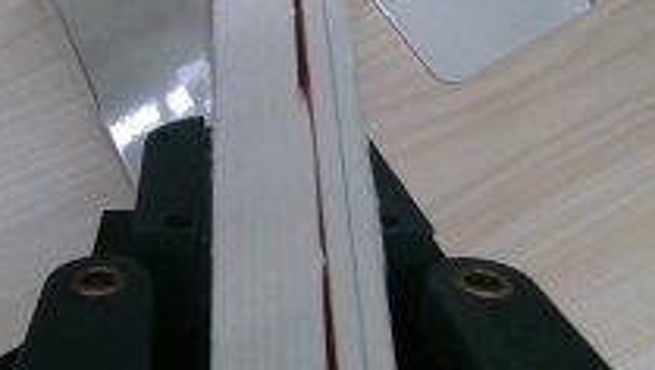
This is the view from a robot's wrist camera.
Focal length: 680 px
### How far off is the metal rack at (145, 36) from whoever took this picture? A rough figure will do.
Looks like 29 cm.

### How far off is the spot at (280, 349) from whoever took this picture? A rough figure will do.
Looks like 7 cm.

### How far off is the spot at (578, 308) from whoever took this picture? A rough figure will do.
Looks like 28 cm.

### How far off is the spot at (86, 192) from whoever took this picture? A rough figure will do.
Looks like 26 cm.

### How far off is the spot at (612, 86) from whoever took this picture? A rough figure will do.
Looks like 32 cm.

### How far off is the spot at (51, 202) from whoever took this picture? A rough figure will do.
Looks like 26 cm.

